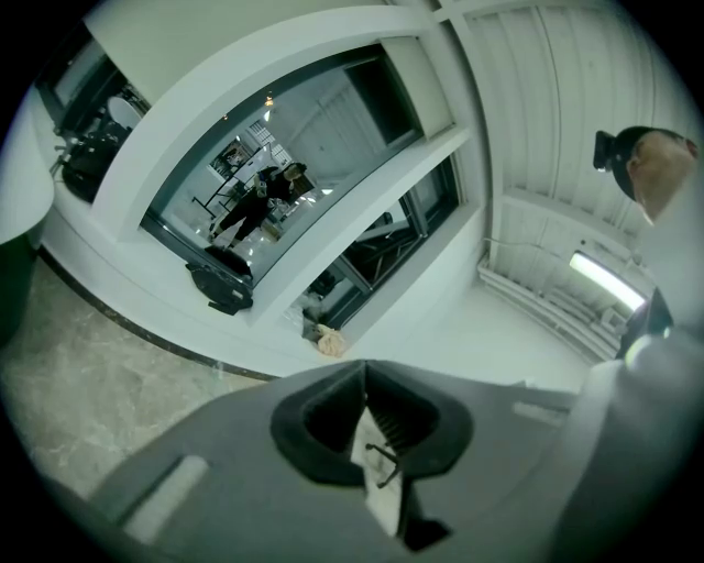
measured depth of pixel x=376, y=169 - 104 cm
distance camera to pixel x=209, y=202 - 190 cm
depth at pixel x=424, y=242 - 152 cm
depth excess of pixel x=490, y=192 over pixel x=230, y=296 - 72 cm
